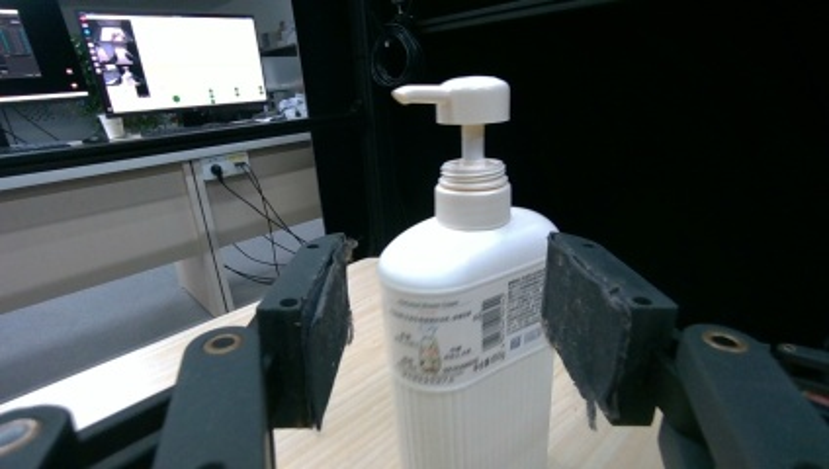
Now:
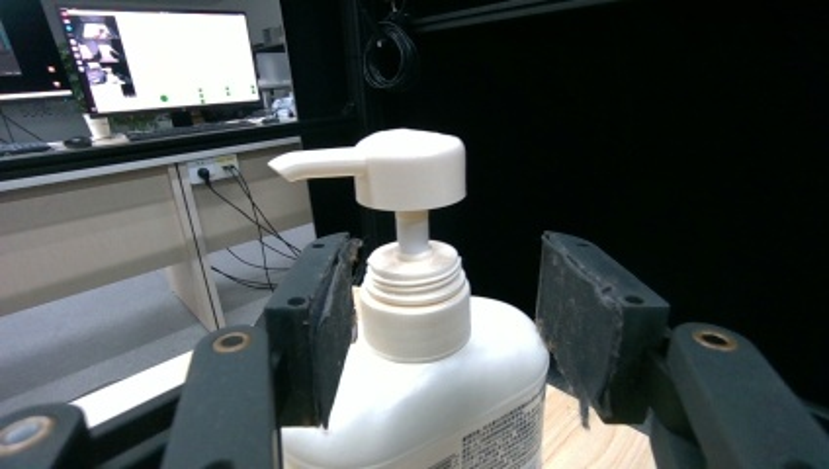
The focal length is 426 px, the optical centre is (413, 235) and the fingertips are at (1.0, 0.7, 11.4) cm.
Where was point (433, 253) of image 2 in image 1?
[485, 160]
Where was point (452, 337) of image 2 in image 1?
[500, 214]
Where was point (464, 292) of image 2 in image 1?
[507, 187]
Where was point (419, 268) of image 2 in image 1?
[476, 167]
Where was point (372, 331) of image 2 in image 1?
[442, 211]
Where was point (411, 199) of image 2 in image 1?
[476, 117]
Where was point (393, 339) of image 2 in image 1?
[459, 213]
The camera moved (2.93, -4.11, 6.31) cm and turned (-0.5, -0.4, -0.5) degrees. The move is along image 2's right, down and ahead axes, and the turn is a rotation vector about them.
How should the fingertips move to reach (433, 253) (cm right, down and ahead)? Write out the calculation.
Match in image 1: (485, 160)
Lens distortion: small
Corrected for the turn = (485, 160) rotated by (0.5, 0.4, 0.5) degrees = (489, 157)
Parallax in y = 157 - 253 = -96 px
Pixels from centre = 157 - 235 = -78 px
Depth = (focal length * move down - pixels from centre * move ahead) / parallax = (426 * (-4.11) - (-78) * 6.31) / (-96) = (-1750.86 - (-492.18)) / (-96) = -1258.68 / (-96) = 13.1 cm
Right of the camera = (x - centre x) * depth / focal length = (433 - 413) * 13.1 / 426 = 0.6 cm
Down from the camera = (y - centre y) * depth / focal length = (253 - 235) * 13.1 / 426 = 0.6 cm
Offset = (right, down, depth) - fingertips = (0.6, 0.6, 13.1) - (1.0, 0.7, 11.4) = (-0.4, -0.1, 1.7) cm
Would closing now pinch that exact spot? no
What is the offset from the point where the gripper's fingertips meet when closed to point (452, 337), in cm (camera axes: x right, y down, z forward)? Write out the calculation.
Match in image 1: (500, 214)
Lens distortion: small
Corrected for the turn = (500, 214) rotated by (0.5, 0.4, 0.5) degrees = (503, 211)
Parallax in y = 211 - 337 = -126 px
Pixels from centre = 211 - 235 = -24 px
Depth = (focal length * move down - pixels from centre * move ahead) / parallax = (426 * (-4.11) - (-24) * 6.31) / (-126) = (-1750.86 - (-151.44)) / (-126) = -1599.42 / (-126) = 12.7 cm
Right of the camera = (x - centre x) * depth / focal length = (452 - 413) * 12.7 / 426 = 1.2 cm
Down from the camera = (y - centre y) * depth / focal length = (337 - 235) * 12.7 / 426 = 3.0 cm
Offset = (right, down, depth) - fingertips = (1.2, 3.0, 12.7) - (1.0, 0.7, 11.4) = (0.2, 2.3, 1.3) cm
Would closing now pinch that exact spot? no
